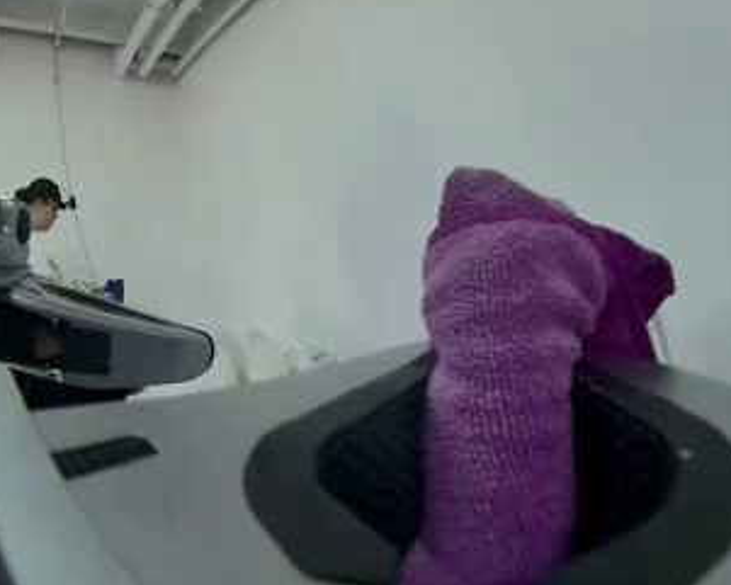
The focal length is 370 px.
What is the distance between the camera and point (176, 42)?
2.388 metres

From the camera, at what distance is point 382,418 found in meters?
0.086

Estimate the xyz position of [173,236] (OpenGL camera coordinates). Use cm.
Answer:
(-145.5, 34.0, -284.4)

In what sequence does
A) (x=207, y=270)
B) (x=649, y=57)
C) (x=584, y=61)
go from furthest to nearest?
(x=207, y=270), (x=584, y=61), (x=649, y=57)

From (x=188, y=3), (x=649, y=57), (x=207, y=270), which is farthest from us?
(x=207, y=270)

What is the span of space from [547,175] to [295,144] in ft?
4.162

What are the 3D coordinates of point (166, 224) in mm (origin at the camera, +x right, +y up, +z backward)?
(-1511, 419, -2810)

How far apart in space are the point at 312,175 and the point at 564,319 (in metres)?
1.772

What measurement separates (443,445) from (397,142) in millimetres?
1387

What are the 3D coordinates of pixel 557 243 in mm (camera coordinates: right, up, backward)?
(46, 10, -82)

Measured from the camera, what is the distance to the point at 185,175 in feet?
9.102

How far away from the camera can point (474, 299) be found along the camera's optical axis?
8.5 cm

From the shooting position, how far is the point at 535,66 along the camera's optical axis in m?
0.883

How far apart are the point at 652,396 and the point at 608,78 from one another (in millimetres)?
1094

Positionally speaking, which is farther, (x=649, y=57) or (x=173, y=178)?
(x=173, y=178)

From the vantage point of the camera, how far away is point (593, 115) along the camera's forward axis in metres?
0.814

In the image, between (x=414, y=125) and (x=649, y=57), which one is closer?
(x=649, y=57)

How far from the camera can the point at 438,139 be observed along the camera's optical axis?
1.209 m

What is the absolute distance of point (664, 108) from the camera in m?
0.671

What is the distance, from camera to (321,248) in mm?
1821

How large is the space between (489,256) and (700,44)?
1.116 meters

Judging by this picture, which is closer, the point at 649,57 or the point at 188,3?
the point at 649,57

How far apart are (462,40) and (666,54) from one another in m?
0.693
